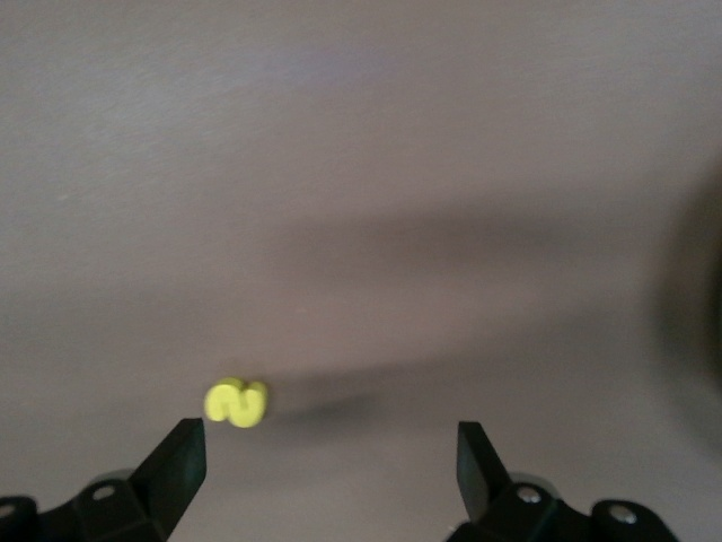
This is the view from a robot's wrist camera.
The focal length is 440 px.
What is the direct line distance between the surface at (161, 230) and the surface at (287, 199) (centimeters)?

About 5.5 cm apart.

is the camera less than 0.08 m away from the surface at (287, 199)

No

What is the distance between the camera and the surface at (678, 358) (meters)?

Close to 0.202 m.

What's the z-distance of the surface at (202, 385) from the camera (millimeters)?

It's 201 mm away.

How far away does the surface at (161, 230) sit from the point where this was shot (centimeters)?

Maybe 18.5 cm.

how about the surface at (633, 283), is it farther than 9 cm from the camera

Yes

